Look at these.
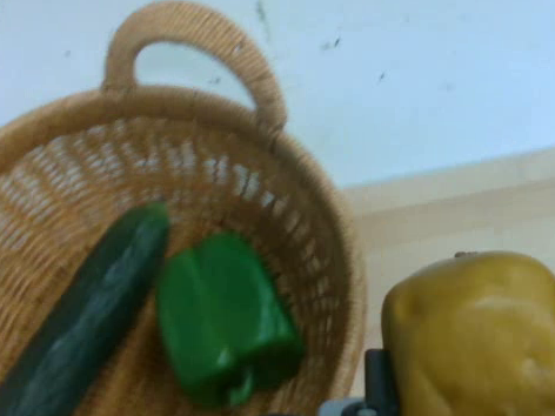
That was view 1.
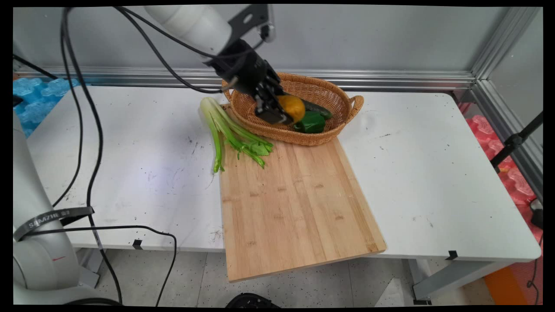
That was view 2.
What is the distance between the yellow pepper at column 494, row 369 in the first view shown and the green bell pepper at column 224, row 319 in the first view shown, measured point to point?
That's roughly 22.4 cm.

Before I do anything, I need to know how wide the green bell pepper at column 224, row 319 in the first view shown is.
About 6.0 cm, judging by the image.

